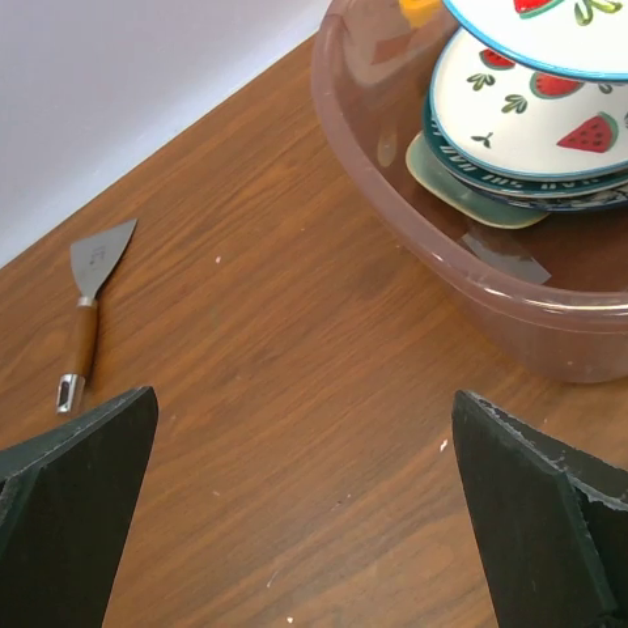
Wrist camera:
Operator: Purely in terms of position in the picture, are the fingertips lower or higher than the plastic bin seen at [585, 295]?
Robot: lower
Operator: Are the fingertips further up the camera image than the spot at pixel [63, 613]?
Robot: yes
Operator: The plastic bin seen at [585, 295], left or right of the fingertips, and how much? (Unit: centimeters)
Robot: 10.6 right
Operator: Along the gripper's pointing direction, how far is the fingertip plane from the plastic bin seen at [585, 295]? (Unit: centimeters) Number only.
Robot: 5.4
